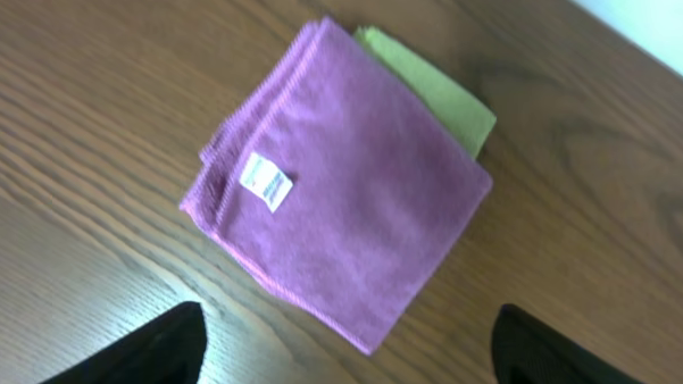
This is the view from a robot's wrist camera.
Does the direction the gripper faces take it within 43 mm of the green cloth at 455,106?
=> No.
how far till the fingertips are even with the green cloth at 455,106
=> 188 mm.
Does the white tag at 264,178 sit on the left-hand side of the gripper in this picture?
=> Yes.
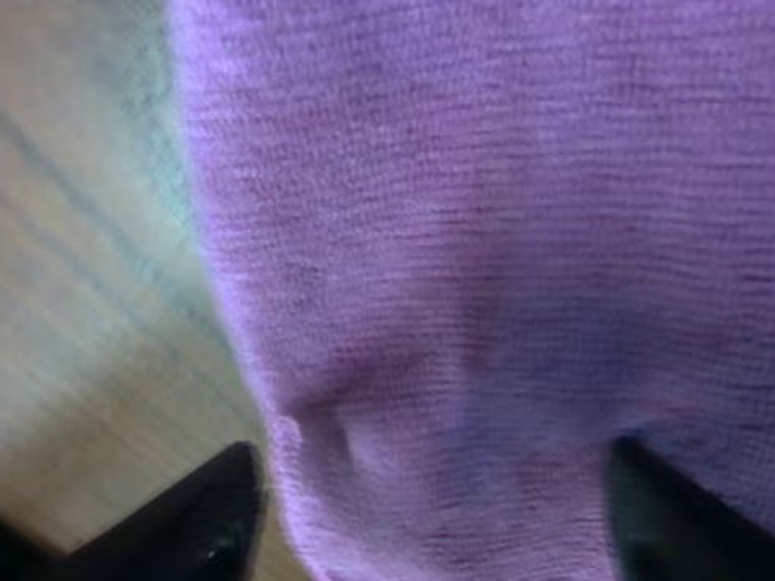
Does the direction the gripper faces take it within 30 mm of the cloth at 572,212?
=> No.
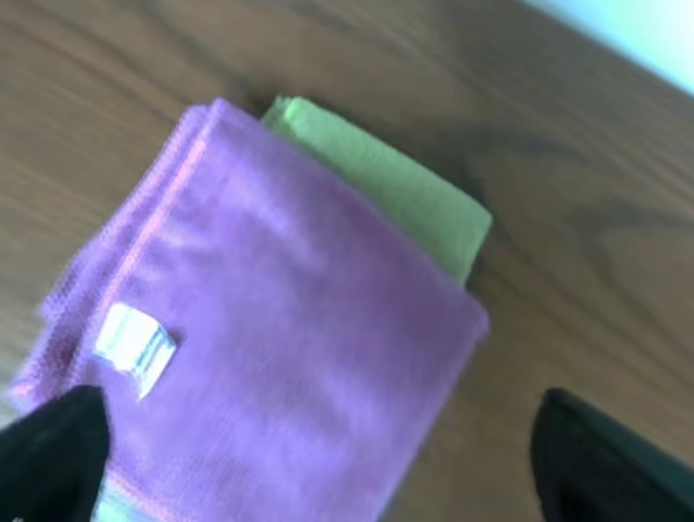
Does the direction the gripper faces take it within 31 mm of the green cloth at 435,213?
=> No.
